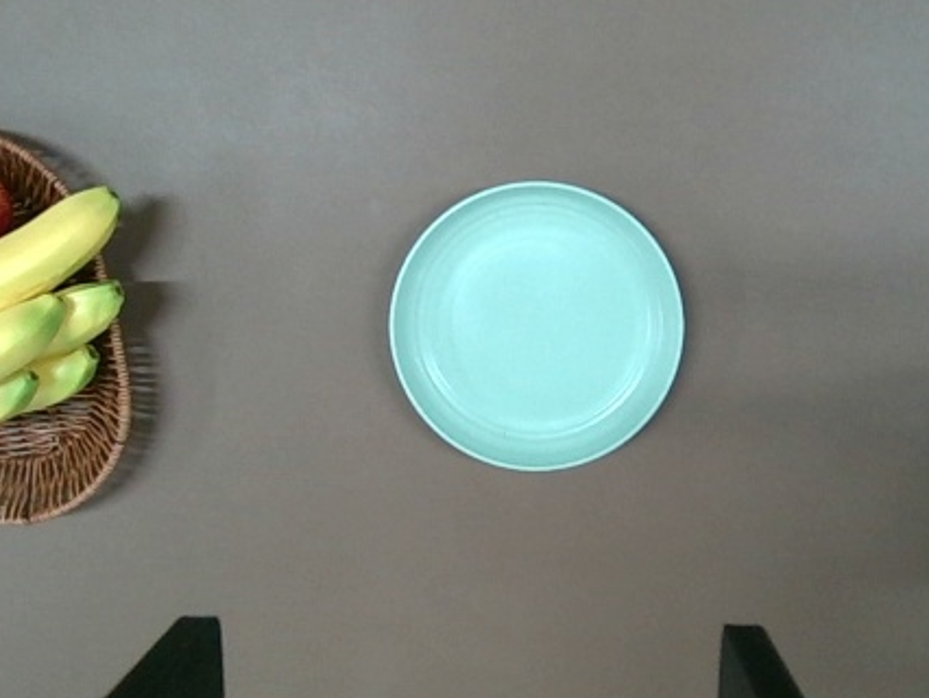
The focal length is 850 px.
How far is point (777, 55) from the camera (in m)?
0.558
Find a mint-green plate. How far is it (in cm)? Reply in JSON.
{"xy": [535, 321], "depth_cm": 59.3}
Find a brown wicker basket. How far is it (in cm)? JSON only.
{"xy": [27, 470], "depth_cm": 61.6}
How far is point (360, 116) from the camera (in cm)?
57.1
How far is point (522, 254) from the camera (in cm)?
58.3
